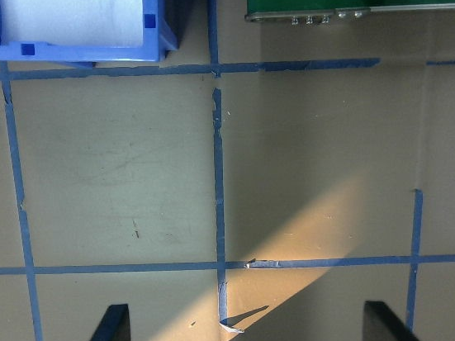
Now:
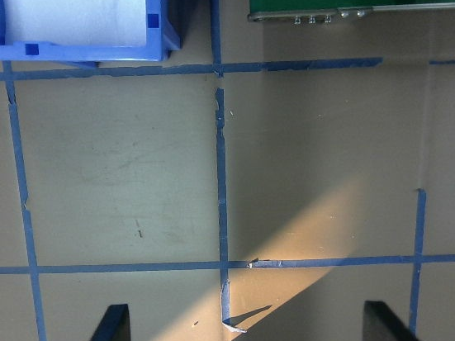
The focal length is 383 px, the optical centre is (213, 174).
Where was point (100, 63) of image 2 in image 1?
[97, 64]
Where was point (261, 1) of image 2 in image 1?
[258, 1]
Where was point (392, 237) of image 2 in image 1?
[389, 237]
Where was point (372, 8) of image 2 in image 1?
[369, 9]
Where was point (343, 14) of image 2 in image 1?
[340, 14]
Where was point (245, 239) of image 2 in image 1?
[243, 240]
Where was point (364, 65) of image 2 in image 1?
[361, 66]
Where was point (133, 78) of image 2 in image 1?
[130, 78]
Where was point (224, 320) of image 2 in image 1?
[221, 321]
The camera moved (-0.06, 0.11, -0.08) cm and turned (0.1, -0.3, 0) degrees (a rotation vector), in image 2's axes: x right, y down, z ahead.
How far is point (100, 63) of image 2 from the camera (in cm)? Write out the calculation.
Match in image 1: (97, 64)
Lens distortion: small
Corrected for the turn = (97, 64) rotated by (-0.1, 0.3, 0) degrees = (99, 65)
Shift in y = 65 - 63 = 2 px, too small to triangulate
Estimated depth ≈ 43.5 cm
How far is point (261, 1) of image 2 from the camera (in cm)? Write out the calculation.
Match in image 1: (258, 1)
Lens distortion: small
Corrected for the turn = (258, 1) rotated by (-0.1, 0.3, 0) degrees = (260, 2)
Shift in x = 260 - 261 = -1 px, too small to triangulate
Estimated depth ≈ 35.0 cm
